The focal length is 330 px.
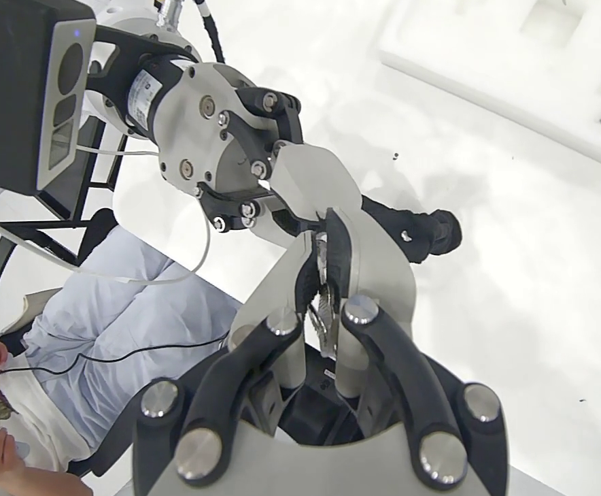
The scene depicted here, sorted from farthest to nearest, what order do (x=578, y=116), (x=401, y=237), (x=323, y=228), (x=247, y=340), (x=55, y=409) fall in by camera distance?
(x=55, y=409) → (x=578, y=116) → (x=401, y=237) → (x=323, y=228) → (x=247, y=340)

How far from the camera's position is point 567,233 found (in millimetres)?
323

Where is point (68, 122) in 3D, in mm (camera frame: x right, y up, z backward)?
(-93, 50, -132)

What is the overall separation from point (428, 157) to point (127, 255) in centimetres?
64.9

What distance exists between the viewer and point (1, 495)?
1.918 feet

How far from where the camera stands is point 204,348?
2.453 ft

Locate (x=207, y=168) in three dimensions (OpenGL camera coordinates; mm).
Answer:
(-52, 44, -183)

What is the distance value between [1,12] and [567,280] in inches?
18.30

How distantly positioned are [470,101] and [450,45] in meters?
0.067

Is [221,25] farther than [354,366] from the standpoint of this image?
Yes

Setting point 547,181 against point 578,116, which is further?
point 547,181

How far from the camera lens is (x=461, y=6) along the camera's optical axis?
12.59 inches

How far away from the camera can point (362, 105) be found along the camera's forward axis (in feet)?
1.349

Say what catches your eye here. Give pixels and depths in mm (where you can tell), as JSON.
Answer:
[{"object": "key", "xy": [323, 307]}, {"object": "white foam tray", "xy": [553, 34], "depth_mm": 285}]

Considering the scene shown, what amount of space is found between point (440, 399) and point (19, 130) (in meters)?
0.153

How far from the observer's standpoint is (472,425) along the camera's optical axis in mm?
63

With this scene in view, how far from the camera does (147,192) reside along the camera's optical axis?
1.947ft

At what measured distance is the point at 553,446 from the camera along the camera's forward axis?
1.138ft
